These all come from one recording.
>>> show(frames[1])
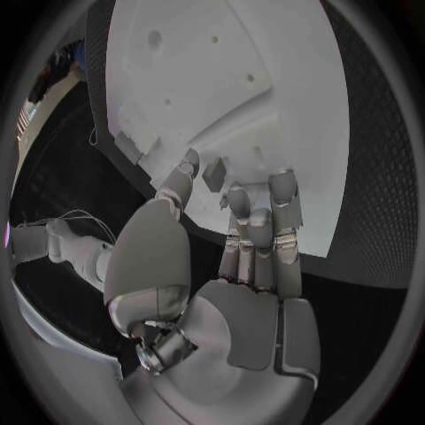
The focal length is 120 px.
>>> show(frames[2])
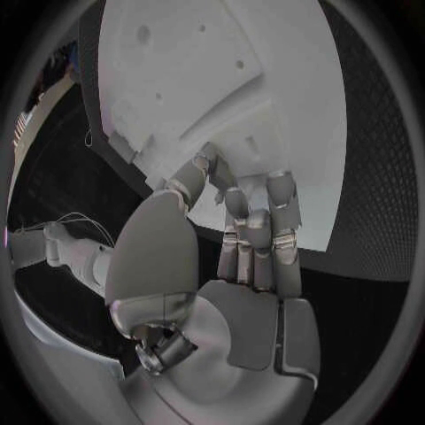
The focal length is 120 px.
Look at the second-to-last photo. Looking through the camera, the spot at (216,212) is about 260 millimeters away.
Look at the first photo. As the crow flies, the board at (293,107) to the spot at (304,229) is 139 millimeters.
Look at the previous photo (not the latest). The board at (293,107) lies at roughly 60 millimeters from the camera.
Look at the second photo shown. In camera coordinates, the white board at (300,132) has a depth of 70 millimeters.
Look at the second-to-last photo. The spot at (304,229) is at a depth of 147 millimeters.
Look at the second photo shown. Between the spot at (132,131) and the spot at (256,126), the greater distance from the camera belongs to the spot at (132,131).
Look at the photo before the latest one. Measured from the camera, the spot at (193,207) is 301 millimeters away.
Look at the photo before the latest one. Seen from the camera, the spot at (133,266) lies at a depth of 45 millimeters.
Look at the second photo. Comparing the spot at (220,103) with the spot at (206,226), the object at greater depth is the spot at (206,226).
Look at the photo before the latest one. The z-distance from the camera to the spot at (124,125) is 144 millimeters.
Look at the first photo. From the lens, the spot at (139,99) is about 106 millimeters away.
